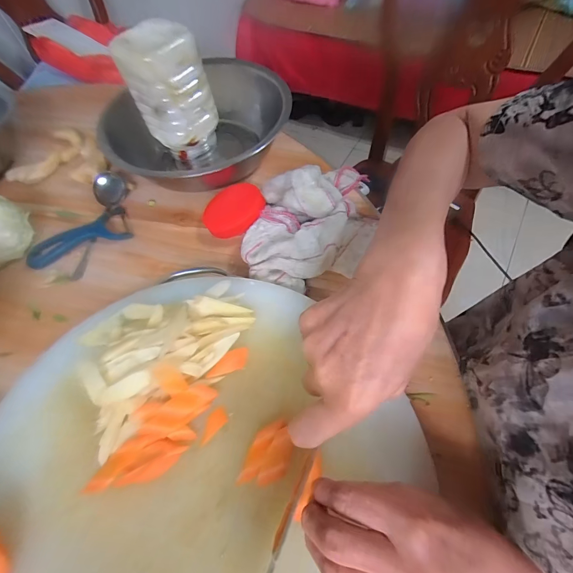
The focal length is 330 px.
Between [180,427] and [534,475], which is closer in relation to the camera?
[534,475]

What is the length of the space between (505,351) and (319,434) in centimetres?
16.4

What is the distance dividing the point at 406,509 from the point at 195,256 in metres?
0.357

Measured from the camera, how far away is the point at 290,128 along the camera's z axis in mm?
1603

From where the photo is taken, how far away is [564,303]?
0.226 meters

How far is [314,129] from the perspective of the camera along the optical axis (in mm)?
1615

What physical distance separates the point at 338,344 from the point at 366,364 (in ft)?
0.072

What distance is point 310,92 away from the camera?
1476mm

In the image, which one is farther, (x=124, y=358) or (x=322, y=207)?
(x=322, y=207)

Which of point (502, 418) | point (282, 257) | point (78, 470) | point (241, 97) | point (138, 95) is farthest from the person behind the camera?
point (241, 97)

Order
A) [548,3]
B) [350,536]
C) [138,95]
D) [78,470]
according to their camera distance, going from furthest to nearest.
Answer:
1. [548,3]
2. [138,95]
3. [78,470]
4. [350,536]

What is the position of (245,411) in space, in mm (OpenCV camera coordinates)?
(-39, 117, 307)

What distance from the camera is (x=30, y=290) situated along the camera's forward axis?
0.423 meters

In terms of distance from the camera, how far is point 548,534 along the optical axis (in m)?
0.206

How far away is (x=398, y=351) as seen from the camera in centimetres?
20.2

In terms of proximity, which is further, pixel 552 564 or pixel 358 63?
pixel 358 63

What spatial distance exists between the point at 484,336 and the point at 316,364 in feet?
0.838

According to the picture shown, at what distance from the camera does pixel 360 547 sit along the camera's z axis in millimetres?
197

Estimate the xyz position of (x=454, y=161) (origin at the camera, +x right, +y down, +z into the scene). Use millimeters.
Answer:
(144, -107, 279)

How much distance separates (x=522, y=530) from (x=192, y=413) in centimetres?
26.6

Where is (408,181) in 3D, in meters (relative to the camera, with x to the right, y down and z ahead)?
(0.100, -0.086, 0.269)

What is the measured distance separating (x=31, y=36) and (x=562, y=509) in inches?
47.26

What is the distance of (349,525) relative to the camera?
0.210 meters
